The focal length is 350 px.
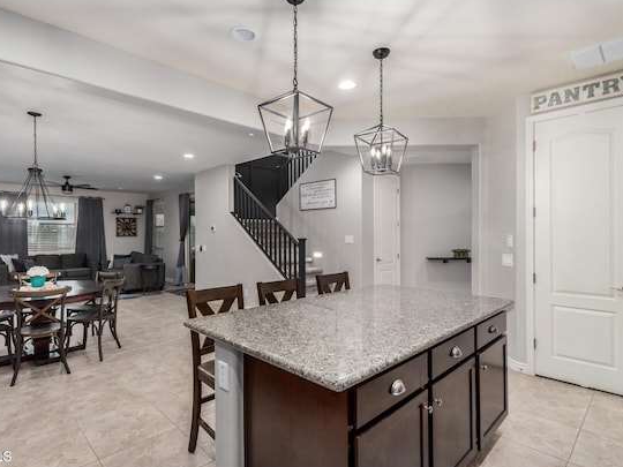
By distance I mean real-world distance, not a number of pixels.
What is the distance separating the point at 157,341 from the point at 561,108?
5075 mm

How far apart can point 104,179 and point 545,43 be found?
8073 mm

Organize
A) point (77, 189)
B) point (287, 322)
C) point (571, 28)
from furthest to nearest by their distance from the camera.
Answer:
point (77, 189) → point (571, 28) → point (287, 322)

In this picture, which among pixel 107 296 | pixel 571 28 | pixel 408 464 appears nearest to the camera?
pixel 408 464

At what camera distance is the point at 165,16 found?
2.12 meters

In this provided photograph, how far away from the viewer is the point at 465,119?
408cm

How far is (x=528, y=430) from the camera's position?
2.52 m

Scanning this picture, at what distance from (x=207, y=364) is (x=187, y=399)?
0.94 m

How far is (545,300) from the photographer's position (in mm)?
3401

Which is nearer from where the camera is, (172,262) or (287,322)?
(287,322)

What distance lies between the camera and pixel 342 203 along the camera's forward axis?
571cm

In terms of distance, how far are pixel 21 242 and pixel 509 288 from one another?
392 inches

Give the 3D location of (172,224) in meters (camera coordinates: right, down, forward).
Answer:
(-3.85, -0.25, 9.54)

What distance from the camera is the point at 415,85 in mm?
3211

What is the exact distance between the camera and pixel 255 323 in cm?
179

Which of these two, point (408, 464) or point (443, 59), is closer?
point (408, 464)

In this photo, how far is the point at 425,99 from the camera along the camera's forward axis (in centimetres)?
356

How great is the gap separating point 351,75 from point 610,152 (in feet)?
7.48

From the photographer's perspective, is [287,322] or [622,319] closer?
[287,322]

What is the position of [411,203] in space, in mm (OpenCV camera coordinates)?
(1673, -507, 5996)

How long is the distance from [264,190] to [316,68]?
4829mm

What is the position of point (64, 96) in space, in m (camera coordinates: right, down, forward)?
(-2.28, -1.26, 3.13)

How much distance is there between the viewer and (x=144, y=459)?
2.11 m
